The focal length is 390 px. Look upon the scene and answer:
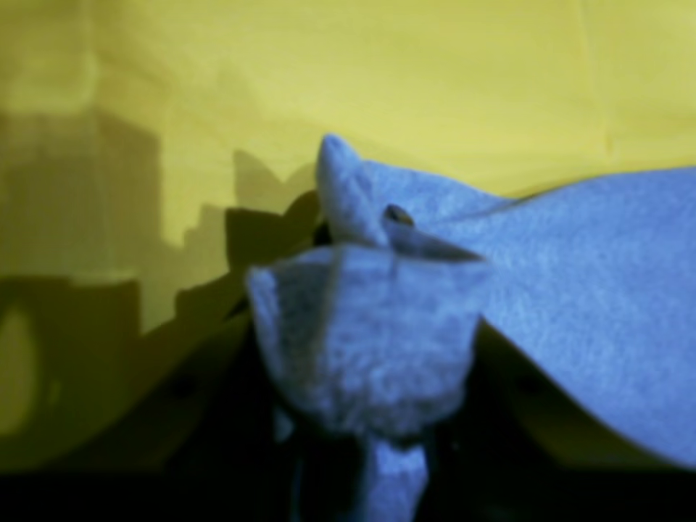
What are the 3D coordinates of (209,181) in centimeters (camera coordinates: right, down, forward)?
(-4.6, -2.6, 13.1)

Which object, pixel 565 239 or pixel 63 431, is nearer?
pixel 63 431

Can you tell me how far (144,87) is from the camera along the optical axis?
0.128 m

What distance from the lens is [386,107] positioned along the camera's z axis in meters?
0.160

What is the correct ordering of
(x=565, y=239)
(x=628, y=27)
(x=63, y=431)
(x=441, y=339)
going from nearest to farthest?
1. (x=441, y=339)
2. (x=63, y=431)
3. (x=565, y=239)
4. (x=628, y=27)

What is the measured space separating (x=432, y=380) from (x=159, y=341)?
86 millimetres

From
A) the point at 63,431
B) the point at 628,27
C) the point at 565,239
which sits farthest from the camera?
the point at 628,27

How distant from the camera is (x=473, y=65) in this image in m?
0.180

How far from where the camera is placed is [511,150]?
182 millimetres

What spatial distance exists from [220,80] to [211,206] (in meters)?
0.045

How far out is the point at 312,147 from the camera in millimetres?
146

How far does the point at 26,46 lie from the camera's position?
0.381 ft

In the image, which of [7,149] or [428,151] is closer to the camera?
[7,149]

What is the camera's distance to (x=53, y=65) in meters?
0.119

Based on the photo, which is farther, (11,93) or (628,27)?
(628,27)

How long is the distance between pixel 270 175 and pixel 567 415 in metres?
0.113

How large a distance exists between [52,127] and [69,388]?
0.076 m

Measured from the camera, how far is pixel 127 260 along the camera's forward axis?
119 mm

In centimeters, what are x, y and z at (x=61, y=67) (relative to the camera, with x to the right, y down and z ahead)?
(-8.6, -5.8, 12.0)

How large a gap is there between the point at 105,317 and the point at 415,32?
0.163m

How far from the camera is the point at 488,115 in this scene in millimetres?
179

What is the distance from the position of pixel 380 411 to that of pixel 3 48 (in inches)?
5.67

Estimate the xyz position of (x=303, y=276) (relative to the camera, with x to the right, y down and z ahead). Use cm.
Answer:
(-0.9, 0.3, 8.4)
